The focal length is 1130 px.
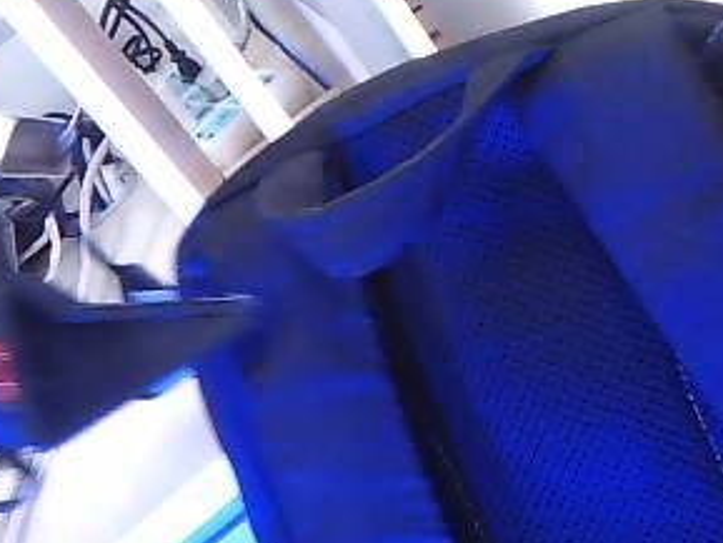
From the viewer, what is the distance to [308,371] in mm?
402

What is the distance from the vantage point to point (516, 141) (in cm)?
36.4

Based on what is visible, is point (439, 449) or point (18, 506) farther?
point (18, 506)

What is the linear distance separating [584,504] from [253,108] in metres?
0.321

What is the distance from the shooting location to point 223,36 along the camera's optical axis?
24.26 inches

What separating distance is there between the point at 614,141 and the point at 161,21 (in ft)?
2.423

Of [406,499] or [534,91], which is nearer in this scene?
[534,91]

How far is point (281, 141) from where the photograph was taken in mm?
397

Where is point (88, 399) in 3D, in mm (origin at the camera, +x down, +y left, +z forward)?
(45, 94, 406)

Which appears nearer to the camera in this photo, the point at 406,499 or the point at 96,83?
the point at 406,499

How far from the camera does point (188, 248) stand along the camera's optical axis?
40.8 cm

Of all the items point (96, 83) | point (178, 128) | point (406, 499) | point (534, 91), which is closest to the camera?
point (534, 91)

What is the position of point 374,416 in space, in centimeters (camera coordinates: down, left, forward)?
(5.1, -0.4, 40.2)

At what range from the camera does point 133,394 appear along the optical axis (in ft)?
1.338

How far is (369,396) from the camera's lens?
40.1 cm

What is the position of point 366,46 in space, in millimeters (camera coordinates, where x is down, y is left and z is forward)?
(-107, -3, 544)

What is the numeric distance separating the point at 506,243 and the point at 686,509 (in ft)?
0.375

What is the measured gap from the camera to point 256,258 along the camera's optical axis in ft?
1.296

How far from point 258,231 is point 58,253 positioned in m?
0.537

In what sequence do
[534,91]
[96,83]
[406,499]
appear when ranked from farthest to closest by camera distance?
[96,83] > [406,499] > [534,91]

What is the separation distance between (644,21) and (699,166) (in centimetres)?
4.8

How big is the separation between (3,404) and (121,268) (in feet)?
0.534

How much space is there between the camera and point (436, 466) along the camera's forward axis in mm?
410
